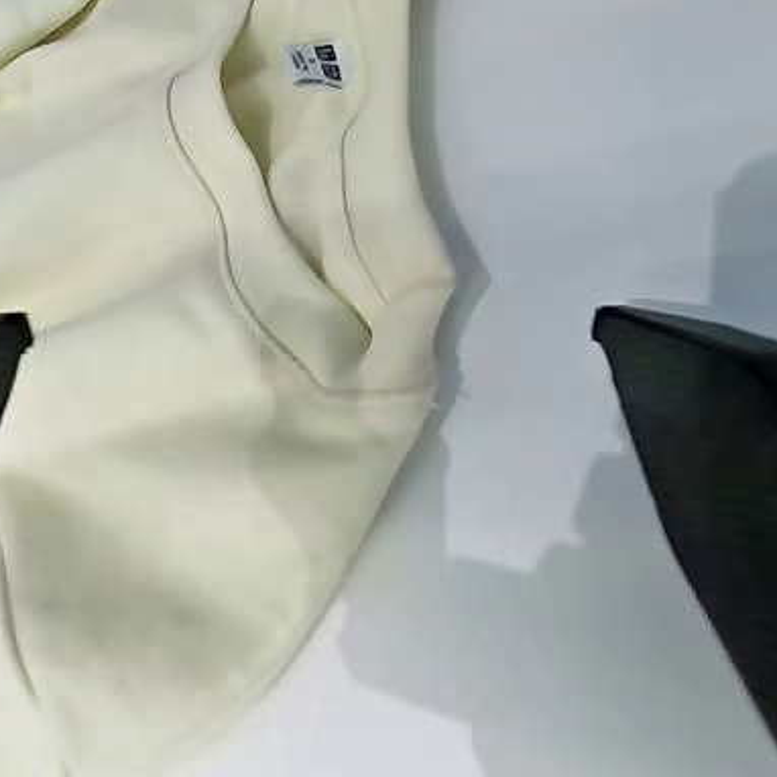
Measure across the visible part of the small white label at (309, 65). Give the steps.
Physical size ≈ 1.3 cm
Endpoints: (289, 65), (340, 65)
Apparent size = 340 - 289 = 51 px
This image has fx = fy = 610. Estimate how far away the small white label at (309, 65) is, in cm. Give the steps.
Distance = focal length × physical size / apparent size = 610 × 1.3 / 51 = 15.5 cm
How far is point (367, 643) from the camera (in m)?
0.119
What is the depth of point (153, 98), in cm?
17.9
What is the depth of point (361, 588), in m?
0.123
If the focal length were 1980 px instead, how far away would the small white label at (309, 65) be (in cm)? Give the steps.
Distance = focal length × physical size / apparent size = 1980 × 1.3 / 51 = 50.5 cm
